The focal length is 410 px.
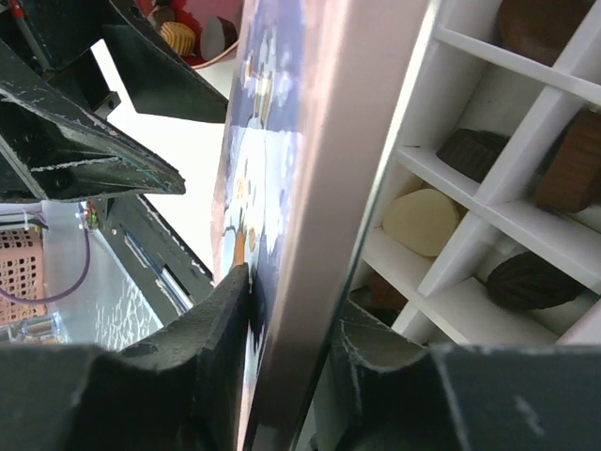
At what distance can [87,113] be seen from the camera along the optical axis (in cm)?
19.2

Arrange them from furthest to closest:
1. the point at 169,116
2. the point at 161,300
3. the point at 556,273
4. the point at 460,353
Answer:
the point at 161,300 → the point at 169,116 → the point at 556,273 → the point at 460,353

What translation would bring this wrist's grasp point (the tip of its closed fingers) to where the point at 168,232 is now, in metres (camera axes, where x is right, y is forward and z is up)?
(-0.135, 0.285, 0.010)

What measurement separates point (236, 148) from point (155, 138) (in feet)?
0.89

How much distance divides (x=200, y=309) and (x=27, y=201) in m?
0.56

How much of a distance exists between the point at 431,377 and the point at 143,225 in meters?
0.48

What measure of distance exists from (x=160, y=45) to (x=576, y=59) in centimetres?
20.7

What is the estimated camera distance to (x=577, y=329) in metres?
0.13

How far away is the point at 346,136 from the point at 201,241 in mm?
343

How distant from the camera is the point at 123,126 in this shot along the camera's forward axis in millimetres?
486

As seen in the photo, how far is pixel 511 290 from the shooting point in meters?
0.17

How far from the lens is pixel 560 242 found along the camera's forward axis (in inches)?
5.24

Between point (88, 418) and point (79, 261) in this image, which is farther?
point (79, 261)

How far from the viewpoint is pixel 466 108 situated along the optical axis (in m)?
0.19

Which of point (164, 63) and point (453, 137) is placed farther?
point (164, 63)

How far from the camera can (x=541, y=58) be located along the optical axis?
0.14 m

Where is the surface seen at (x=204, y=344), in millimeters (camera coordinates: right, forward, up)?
(-19, 77, -23)

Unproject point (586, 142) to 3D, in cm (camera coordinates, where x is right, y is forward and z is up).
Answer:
(9.4, 13.8, 2.8)

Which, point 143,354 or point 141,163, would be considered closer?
point 143,354

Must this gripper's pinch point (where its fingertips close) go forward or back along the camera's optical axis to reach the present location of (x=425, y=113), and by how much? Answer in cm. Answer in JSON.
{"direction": "forward", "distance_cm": 1.9}

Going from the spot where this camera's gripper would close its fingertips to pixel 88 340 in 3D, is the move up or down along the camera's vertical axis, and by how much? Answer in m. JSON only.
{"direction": "down", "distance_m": 0.194}

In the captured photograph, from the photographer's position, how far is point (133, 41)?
0.766ft

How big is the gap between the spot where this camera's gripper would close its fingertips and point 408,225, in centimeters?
7.6

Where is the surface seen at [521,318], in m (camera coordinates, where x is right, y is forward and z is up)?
(0.092, 0.173, -0.039)

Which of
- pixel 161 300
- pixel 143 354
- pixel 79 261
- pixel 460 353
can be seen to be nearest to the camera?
pixel 460 353

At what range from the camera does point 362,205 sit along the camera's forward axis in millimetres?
70

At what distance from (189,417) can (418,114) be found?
0.466 ft
